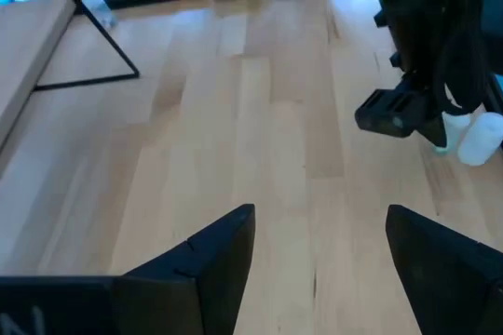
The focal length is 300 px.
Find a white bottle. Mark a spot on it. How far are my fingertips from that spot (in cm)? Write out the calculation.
Where the fingertips would meet: at (321, 223), depth ≈ 11.0 cm
White bottle: at (488, 131), depth ≈ 30.3 cm
Ahead = object depth - fingertip depth = 30.3 - 11.0 = 19.3 cm
Right of the fingertips ≈ 18.8 cm
Down from the fingertips ≈ -5.9 cm
Total distance = sqrt(ahead^2 + right^2 + down^2) = sqrt(19.3^2 + 18.8^2 + (-5.9)^2) = 27.6 cm
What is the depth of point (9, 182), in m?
0.432
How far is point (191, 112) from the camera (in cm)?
45.3
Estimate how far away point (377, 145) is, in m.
0.382
